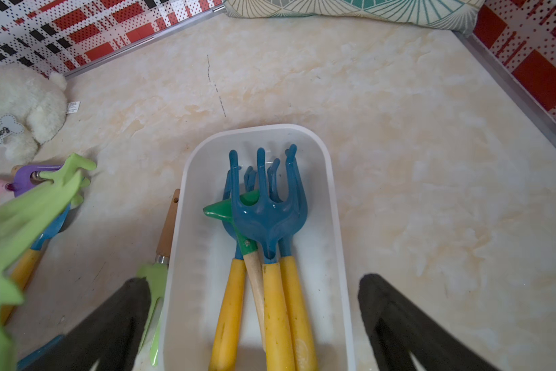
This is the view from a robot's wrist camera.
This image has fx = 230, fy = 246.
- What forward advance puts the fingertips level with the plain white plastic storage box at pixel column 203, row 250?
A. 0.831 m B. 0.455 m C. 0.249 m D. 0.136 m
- D
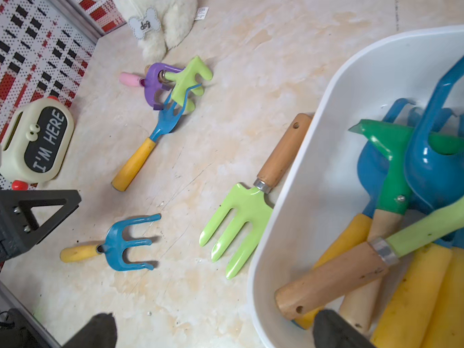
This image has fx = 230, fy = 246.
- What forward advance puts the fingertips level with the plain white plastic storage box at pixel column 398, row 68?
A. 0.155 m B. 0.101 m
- A
